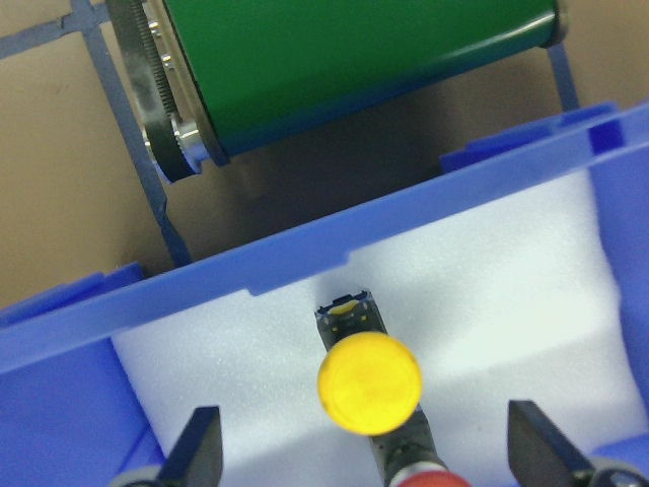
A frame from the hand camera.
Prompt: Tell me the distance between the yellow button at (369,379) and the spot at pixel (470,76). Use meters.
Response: 0.185

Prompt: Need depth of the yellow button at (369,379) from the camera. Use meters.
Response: 0.168

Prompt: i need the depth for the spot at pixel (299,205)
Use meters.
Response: 0.267

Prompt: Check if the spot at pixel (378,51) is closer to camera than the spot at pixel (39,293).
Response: Yes

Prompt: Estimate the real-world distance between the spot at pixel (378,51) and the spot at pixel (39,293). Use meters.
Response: 0.221

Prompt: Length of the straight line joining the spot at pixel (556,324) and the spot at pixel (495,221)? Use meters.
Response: 0.070

